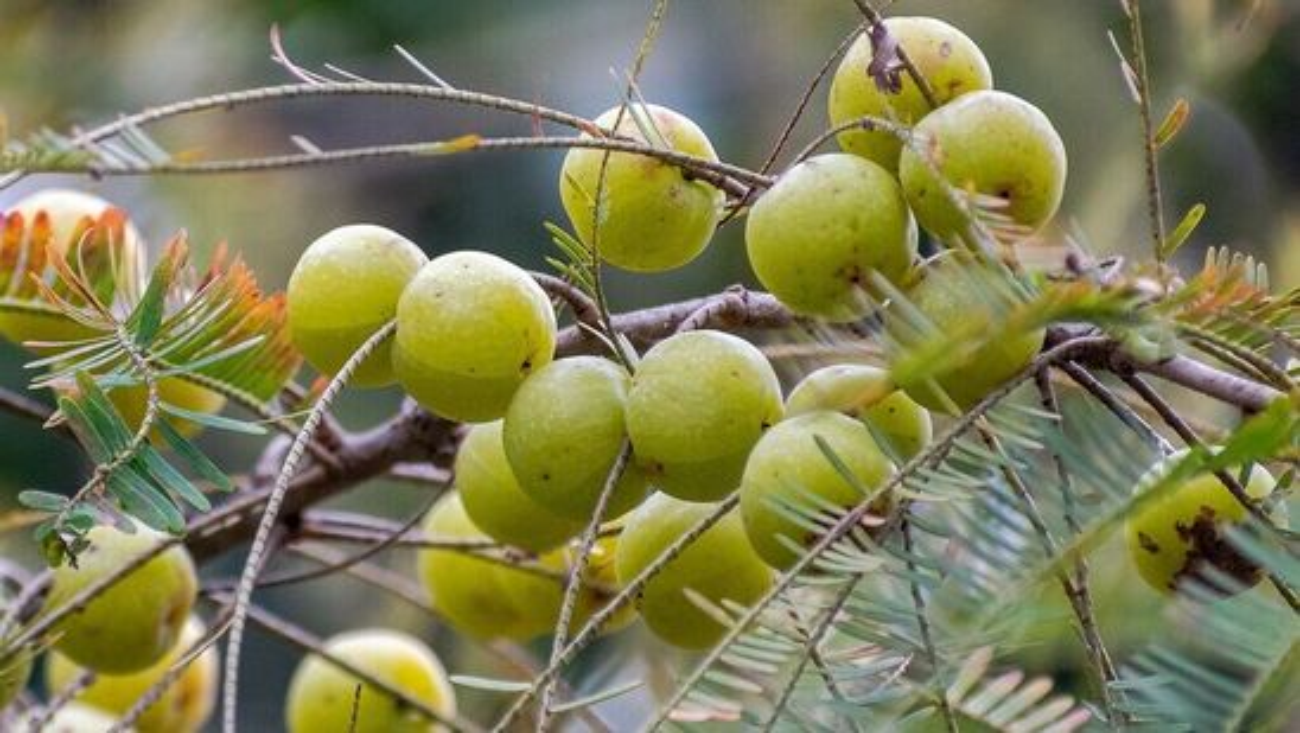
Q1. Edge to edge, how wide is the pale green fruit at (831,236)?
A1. 2.9 cm

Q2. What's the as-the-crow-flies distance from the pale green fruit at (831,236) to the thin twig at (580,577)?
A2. 7.2 cm

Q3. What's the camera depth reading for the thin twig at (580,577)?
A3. 47.2 cm

